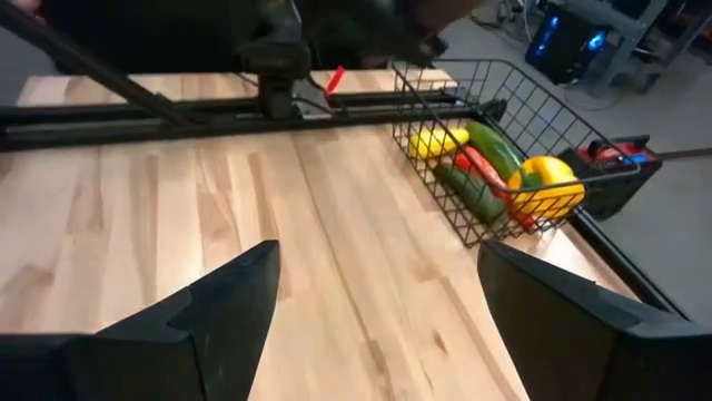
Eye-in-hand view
Operator: Which way should I jog the tool to line it up with the yellow pepper @ (550, 202), left or right? Format: JSON
Robot: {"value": "right"}
Operator: How far must the end effector move forward until its tips are level with the yellow pepper @ (550, 202) (millimetres)? No need to be exact. Format: JSON
Robot: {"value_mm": 329}
